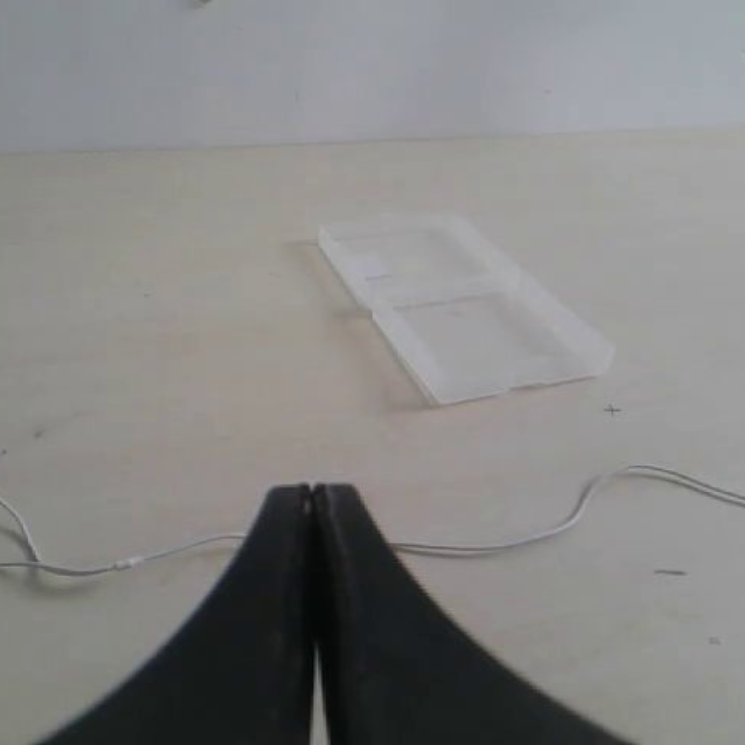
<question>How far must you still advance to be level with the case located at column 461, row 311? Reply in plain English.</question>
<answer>Along the gripper's pointing direction, the case located at column 461, row 311 lies ahead of the fingertips by 36.1 centimeters.</answer>
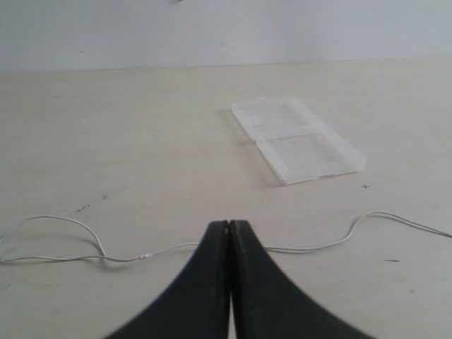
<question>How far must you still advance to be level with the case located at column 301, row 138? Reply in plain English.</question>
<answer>Along the gripper's pointing direction, the case located at column 301, row 138 lies ahead of the fingertips by 36.9 centimeters.</answer>
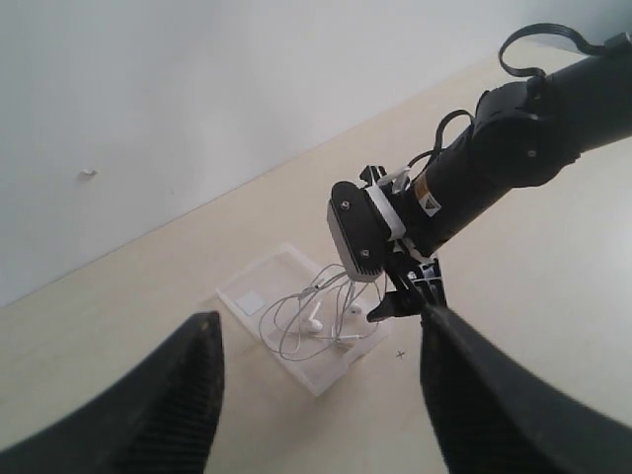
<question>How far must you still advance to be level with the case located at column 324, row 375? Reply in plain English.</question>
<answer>Along the gripper's pointing direction, the case located at column 324, row 375 lies ahead of the fingertips by 30.0 centimeters.</answer>
